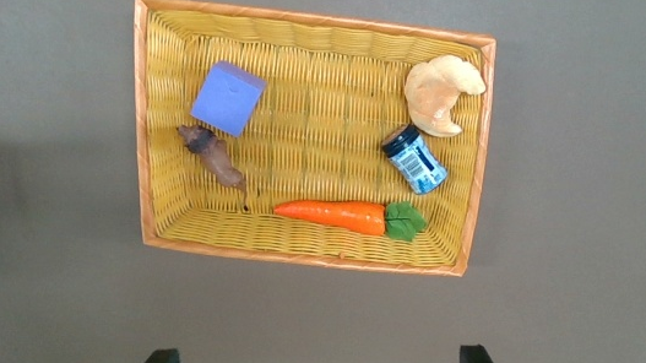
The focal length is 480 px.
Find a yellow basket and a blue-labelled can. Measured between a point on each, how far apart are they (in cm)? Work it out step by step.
Yellow basket: pixel (335, 71), depth ≈ 57.9 cm
Blue-labelled can: pixel (406, 149), depth ≈ 56.1 cm
Gap across the image ≈ 12.8 cm
Depth gap = 57.9 − 56.1 = 1.8 cm
Straight-line distance = √(gap across the image² + depth gap²) = √(12.8² + 1.8²) = 12.9 cm
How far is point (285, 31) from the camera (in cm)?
52.9
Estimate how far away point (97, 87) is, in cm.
58.1
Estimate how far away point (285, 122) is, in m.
0.59
